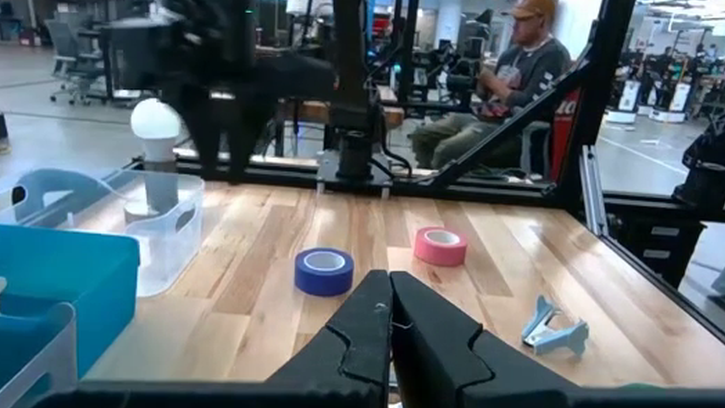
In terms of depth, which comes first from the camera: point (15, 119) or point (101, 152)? Point (101, 152) is in front.
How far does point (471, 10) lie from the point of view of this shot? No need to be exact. Close to 3.6m.
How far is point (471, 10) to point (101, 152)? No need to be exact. Approximately 3.1m.
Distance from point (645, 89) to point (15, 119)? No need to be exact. Just about 5.9m.
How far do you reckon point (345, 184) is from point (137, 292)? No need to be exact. ~0.4m
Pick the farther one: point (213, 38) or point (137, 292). Point (137, 292), I'd say.
